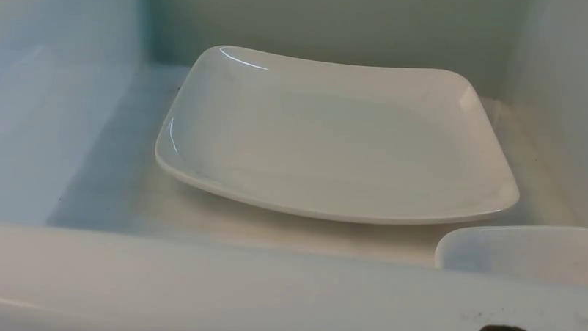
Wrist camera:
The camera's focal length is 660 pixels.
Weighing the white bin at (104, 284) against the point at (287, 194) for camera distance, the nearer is the white bin at (104, 284).
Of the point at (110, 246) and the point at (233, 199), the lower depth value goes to the point at (110, 246).
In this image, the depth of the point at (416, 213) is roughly 399 millimetres.
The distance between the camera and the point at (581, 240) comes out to 342 millimetres.
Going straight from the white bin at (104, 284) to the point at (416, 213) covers 299 millimetres.
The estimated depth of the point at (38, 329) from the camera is 118 millimetres.
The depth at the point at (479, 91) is 584 millimetres.
